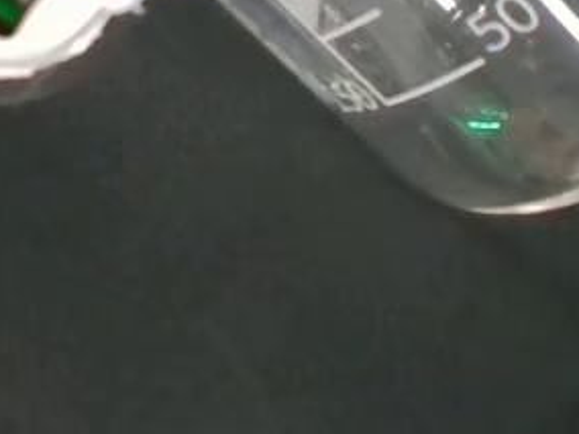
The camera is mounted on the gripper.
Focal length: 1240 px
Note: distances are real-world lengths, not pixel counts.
Straight-line distance, pixel (7, 351) to pixel (223, 111)?
72 millimetres
What's the z-distance of pixel (7, 351) from the camera?
269 millimetres
Taking 540 millimetres as the threshold, is pixel (74, 343) beyond it from the camera?
no
